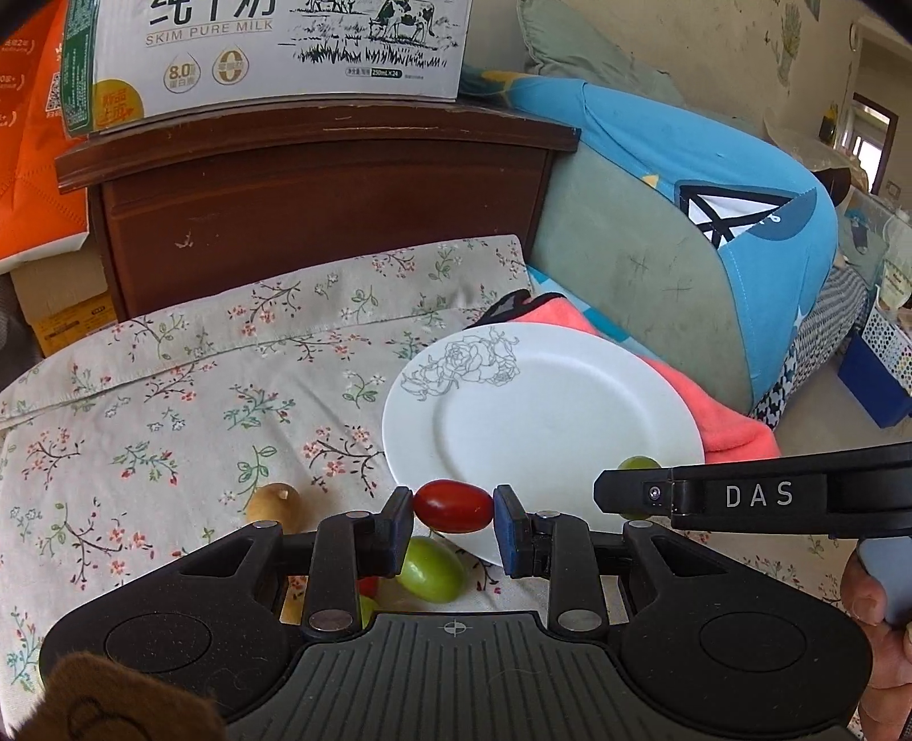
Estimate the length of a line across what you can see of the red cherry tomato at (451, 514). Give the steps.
Physical size ≈ 1.8 cm
Edge pixels: (448, 533), (457, 482)
Apparent size = √((457 − 448)² + (533 − 482)²) = 52 px
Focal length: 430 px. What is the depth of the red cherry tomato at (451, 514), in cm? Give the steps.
Depth = focal length × physical size / apparent size = 430 × 1.8 / 52 = 14.9 cm
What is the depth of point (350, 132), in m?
0.274
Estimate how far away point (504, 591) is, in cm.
18.7
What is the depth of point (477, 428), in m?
0.262
